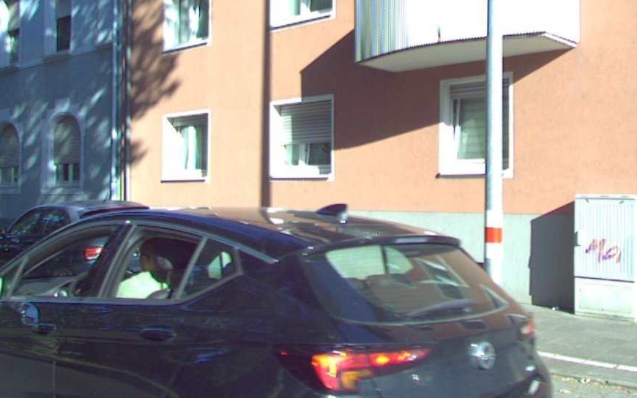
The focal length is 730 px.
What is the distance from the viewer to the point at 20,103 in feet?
67.4

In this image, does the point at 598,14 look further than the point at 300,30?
No

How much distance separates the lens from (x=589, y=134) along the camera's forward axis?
354 inches

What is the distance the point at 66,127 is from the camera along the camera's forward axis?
19220 millimetres

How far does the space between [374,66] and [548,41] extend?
273cm

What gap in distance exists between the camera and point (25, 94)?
2032 centimetres

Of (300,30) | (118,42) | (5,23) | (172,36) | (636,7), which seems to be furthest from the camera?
(5,23)

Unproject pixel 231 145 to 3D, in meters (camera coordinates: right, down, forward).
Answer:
(-1.65, -1.00, 13.96)

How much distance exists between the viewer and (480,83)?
33.7 ft

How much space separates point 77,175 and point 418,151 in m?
11.8

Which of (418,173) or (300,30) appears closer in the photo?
(418,173)

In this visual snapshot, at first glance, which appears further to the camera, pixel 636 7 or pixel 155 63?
pixel 155 63

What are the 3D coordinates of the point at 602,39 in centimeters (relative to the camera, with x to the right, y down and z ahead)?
(352, -191, 883)

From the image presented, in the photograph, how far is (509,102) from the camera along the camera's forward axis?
10273mm

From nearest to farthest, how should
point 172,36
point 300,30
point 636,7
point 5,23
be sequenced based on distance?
point 636,7, point 300,30, point 172,36, point 5,23

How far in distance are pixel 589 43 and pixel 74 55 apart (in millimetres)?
13480

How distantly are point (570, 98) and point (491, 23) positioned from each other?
1.47 meters

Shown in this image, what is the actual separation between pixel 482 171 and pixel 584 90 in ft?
5.72

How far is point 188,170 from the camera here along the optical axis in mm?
15292

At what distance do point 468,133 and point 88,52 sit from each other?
10929 millimetres

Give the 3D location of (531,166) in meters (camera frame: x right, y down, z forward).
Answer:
(2.82, -0.42, 9.54)

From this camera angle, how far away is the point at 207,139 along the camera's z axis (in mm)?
14388

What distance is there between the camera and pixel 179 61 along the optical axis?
49.7 ft
